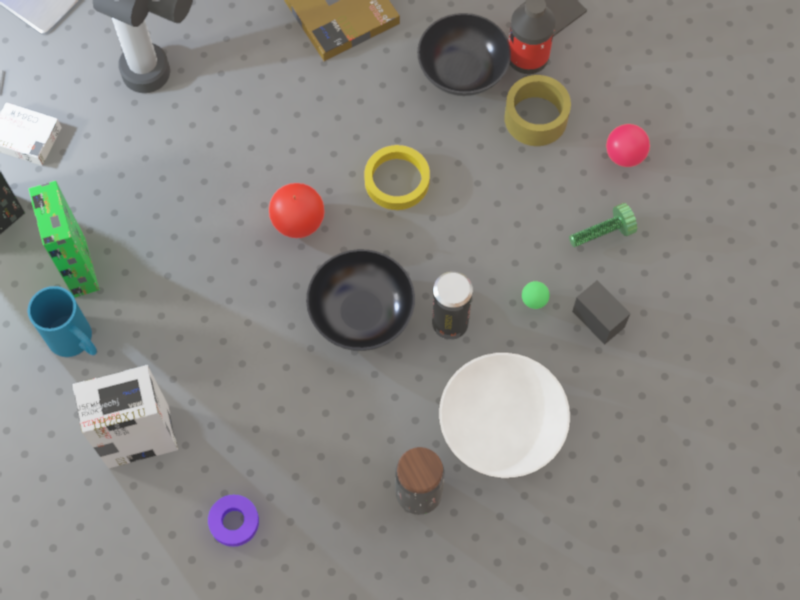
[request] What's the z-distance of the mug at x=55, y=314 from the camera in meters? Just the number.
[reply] 1.99
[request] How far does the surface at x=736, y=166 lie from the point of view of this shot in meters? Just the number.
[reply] 2.10
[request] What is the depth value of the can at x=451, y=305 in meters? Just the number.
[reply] 1.87
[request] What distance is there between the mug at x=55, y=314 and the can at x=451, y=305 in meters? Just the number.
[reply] 0.58
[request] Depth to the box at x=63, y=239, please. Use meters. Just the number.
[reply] 1.85
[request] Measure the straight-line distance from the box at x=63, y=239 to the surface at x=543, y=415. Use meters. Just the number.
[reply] 0.70
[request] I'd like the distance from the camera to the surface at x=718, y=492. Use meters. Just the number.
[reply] 1.91
